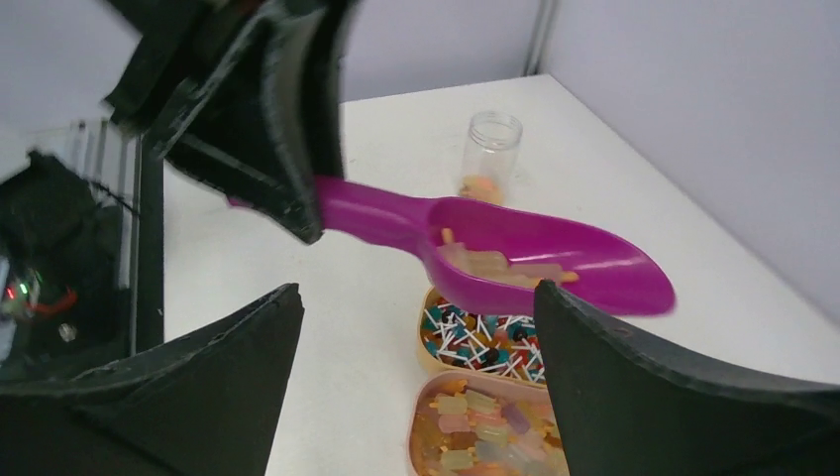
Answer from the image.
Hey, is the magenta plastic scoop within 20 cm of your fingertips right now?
yes
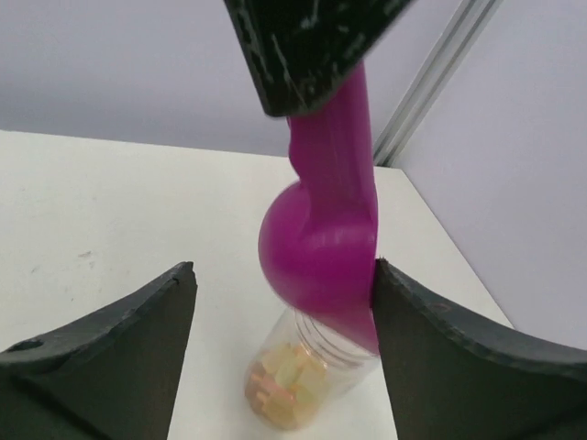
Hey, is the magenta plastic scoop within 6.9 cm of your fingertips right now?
yes
